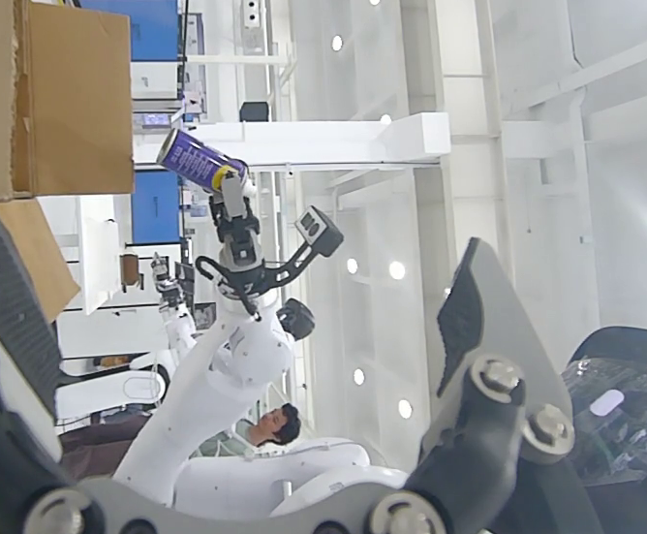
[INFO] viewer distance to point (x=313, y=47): 6.48 metres
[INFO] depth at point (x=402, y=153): 5.55 metres
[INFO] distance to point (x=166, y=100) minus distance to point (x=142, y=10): 1.95 metres
